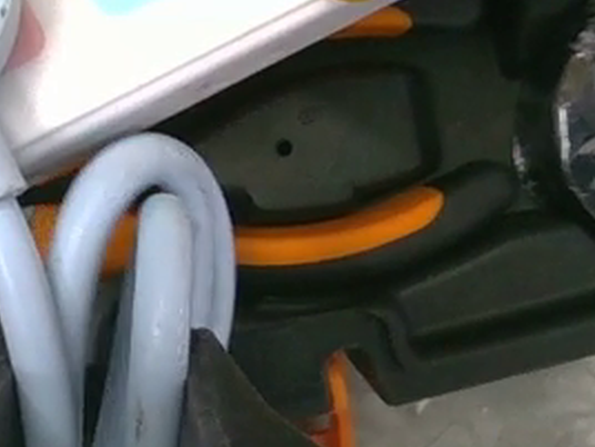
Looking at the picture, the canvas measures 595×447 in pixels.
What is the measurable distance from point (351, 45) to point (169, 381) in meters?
0.086

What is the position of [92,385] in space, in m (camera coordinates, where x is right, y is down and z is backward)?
(-0.030, 0.024, -0.138)

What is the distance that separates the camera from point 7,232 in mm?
116

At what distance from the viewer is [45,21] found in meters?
0.129

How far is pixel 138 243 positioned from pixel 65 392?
0.92 inches

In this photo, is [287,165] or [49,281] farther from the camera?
[287,165]

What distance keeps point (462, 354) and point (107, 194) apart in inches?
3.16

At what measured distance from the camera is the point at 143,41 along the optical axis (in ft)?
0.433

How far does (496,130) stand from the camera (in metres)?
0.195

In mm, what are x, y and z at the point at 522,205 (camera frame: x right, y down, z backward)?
(42, -3, -193)

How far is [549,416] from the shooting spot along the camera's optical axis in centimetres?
21.6

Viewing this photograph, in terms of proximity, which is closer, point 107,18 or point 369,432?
point 107,18

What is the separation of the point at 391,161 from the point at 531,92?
1.19 inches

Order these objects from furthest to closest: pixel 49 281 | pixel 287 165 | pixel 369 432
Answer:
pixel 369 432 → pixel 287 165 → pixel 49 281

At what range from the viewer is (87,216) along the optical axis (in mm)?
125

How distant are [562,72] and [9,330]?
118 mm

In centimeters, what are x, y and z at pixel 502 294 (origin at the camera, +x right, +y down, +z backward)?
(3.7, 1.3, -18.5)

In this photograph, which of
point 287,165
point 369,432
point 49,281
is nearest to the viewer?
point 49,281

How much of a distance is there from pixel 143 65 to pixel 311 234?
0.058 m

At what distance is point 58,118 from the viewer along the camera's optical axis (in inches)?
5.10

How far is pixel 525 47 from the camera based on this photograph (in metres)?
0.195

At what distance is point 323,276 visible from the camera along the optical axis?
18.0cm
